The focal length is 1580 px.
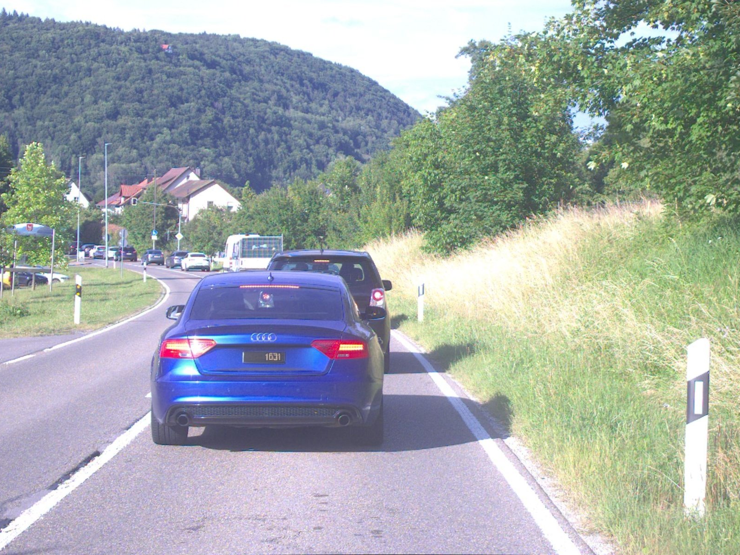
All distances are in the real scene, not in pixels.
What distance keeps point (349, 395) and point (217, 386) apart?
0.97 metres

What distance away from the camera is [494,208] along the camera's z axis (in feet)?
185

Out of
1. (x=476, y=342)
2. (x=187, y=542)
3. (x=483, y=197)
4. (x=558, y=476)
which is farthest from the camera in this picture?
(x=483, y=197)

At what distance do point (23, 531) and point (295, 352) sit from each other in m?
3.30

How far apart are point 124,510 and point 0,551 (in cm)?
136

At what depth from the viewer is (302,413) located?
11.5 m

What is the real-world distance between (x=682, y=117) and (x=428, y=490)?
562 inches

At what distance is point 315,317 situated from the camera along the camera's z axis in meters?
11.6

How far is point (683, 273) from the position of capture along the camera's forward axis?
2480 cm

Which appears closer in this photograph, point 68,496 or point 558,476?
point 68,496

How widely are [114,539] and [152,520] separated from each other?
0.85 m

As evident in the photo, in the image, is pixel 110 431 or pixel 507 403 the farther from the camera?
pixel 507 403

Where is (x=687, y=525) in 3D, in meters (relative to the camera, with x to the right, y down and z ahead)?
(1.68, 1.30, 8.36)

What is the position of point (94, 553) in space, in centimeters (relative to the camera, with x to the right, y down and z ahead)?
(-141, 140, 811)

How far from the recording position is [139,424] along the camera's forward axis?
14212 mm

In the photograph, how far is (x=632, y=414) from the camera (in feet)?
44.9

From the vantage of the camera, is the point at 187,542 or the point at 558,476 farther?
the point at 558,476

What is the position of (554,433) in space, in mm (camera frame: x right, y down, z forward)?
(1477, 1242, 12704)

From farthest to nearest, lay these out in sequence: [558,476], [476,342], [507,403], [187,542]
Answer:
[476,342], [507,403], [558,476], [187,542]

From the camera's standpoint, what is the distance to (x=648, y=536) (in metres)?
8.25

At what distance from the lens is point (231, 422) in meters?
11.5

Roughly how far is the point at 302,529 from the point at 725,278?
51.5ft

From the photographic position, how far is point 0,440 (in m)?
12.8
